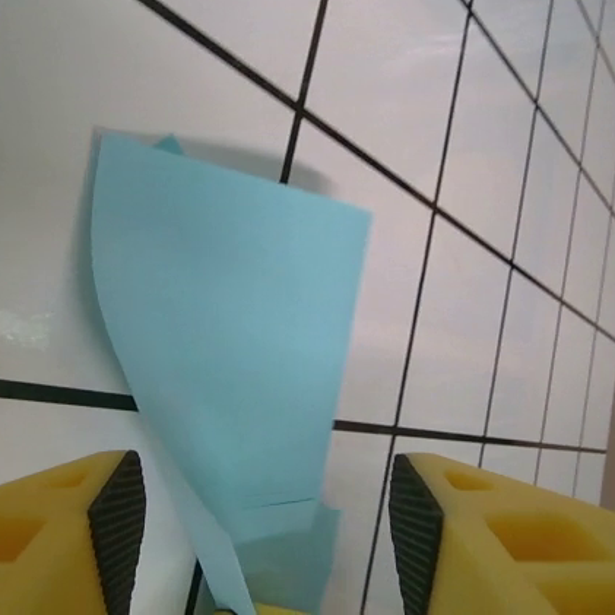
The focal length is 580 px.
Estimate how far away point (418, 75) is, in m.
0.246
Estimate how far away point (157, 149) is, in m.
0.148
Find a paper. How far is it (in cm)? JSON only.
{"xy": [227, 270], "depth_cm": 16.5}
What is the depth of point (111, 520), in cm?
8.0
